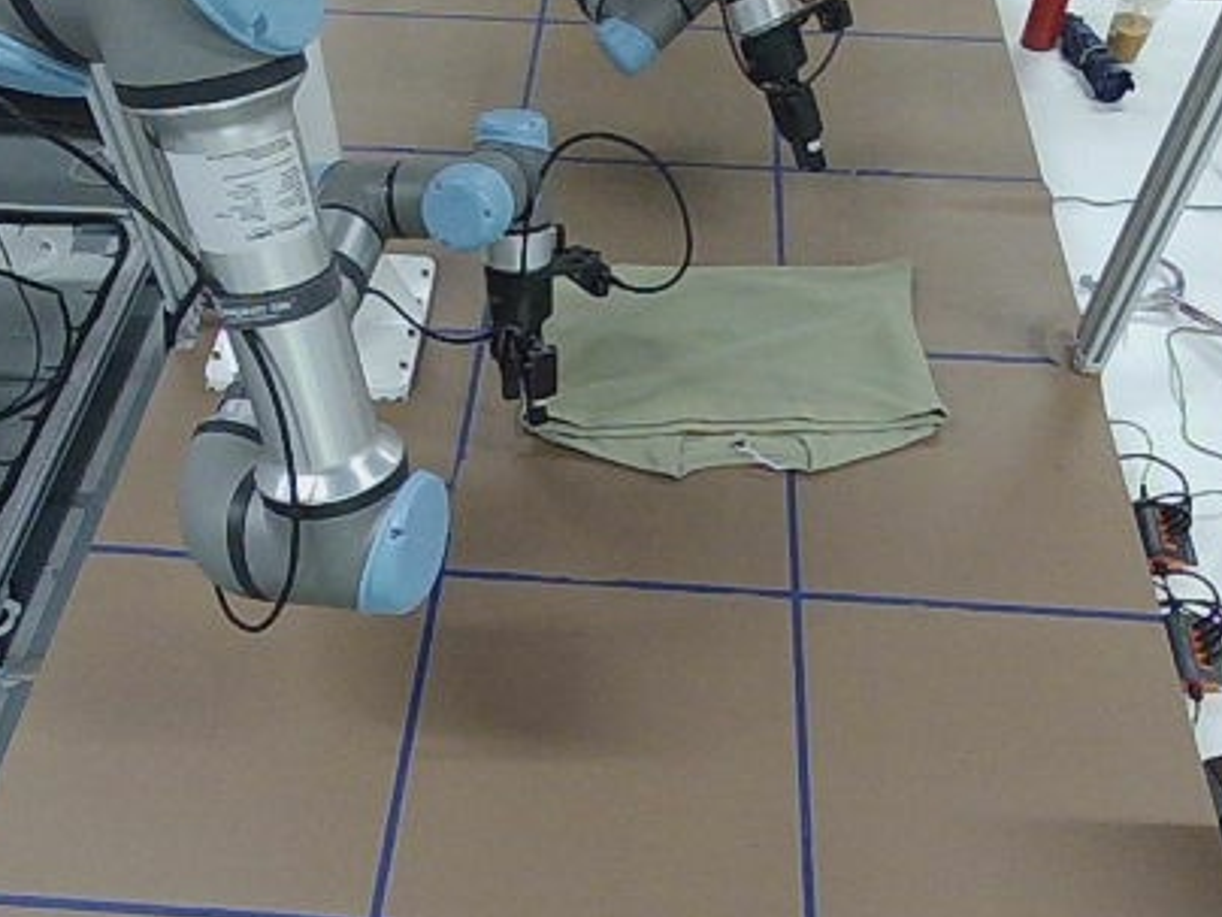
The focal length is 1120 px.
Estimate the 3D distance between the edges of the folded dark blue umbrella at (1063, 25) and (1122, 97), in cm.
20.8
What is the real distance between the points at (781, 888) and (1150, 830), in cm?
36.6
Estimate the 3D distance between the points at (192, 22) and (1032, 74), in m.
1.880
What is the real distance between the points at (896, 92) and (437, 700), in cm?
132.6
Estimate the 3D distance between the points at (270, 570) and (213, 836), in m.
0.333
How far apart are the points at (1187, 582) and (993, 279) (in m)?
0.492
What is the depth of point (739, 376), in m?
1.428
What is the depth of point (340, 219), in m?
1.061
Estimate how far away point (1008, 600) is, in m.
1.236
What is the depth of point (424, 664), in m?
1.180
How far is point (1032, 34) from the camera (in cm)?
207.6
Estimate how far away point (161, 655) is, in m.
1.187
